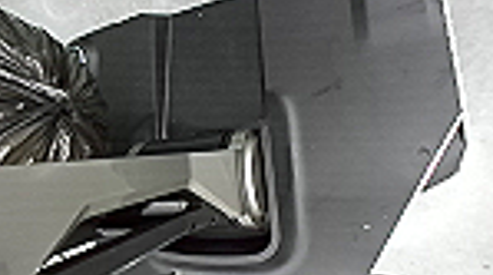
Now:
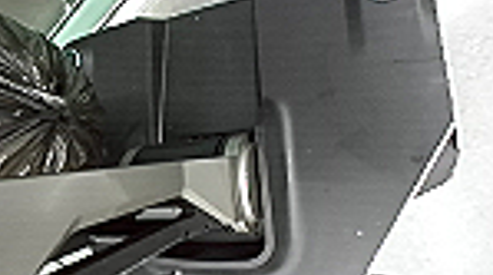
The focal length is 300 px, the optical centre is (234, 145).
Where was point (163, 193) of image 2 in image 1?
[170, 184]
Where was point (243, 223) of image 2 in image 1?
[249, 217]
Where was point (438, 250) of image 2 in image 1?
[443, 246]
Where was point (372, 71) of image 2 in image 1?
[377, 64]
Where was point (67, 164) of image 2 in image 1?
[71, 157]
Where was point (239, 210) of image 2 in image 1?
[246, 204]
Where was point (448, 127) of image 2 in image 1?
[454, 121]
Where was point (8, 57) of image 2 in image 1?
[12, 53]
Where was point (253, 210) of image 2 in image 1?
[259, 204]
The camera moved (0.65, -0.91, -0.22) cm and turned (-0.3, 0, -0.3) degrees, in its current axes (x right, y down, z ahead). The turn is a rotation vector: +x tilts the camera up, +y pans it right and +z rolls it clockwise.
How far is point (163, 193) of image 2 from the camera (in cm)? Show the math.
In image 1: (170, 184)
Lens distortion: small
With the camera's turn undone = (170, 184) rotated by (0.3, 0, 0.3) degrees = (170, 182)
Shift in y = 182 - 193 = -11 px
Pixels from centre = 182 - 145 = 37 px
Depth = (focal length · move down - pixels from centre · move ahead) / shift = (300 · (-0.91) - 37 · (-0.22)) / (-11) = (-273 - (-8.14)) / (-11) = -264.86 / (-11) = 24.1 cm
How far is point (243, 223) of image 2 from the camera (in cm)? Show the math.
In image 1: (249, 217)
Lens distortion: small
With the camera's turn undone = (249, 217) rotated by (0.3, 0, 0.3) degrees = (249, 215)
Shift in y = 215 - 223 = -8 px, too small to triangulate
Depth by eye ≈ 33.4 cm
